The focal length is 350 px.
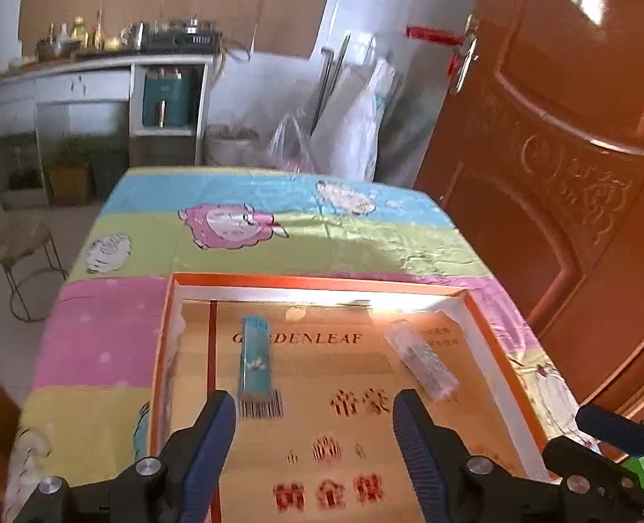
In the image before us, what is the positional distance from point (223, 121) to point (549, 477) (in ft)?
6.635

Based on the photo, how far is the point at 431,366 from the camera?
27.3 cm

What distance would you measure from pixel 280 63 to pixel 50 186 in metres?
1.374

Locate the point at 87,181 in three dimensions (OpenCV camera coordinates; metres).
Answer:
(-1.145, -0.436, 1.432)

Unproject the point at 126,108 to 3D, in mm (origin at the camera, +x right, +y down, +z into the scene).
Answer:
(-966, -803, 1453)

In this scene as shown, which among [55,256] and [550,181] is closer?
[550,181]

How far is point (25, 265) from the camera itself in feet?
3.510

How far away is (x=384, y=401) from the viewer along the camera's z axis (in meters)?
0.258

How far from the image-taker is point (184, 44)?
1160 millimetres

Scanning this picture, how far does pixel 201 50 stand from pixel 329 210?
119.1 centimetres

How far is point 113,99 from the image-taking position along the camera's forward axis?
1.234 m

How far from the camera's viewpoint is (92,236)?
0.351 meters

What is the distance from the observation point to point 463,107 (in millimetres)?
869

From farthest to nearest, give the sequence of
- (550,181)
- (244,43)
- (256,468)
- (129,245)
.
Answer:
1. (244,43)
2. (550,181)
3. (129,245)
4. (256,468)

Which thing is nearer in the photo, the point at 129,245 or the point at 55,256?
the point at 129,245

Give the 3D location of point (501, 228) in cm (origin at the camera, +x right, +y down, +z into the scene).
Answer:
(42.3, -9.0, 75.8)

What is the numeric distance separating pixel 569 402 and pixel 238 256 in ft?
1.354

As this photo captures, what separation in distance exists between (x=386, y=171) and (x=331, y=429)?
150.8 centimetres

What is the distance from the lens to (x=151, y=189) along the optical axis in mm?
461

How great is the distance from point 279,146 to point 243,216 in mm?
868

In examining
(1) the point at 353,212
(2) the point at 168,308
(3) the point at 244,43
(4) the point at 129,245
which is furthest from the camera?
(3) the point at 244,43

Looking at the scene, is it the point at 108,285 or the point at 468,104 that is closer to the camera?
the point at 108,285

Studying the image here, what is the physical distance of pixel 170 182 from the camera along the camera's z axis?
1.588 feet
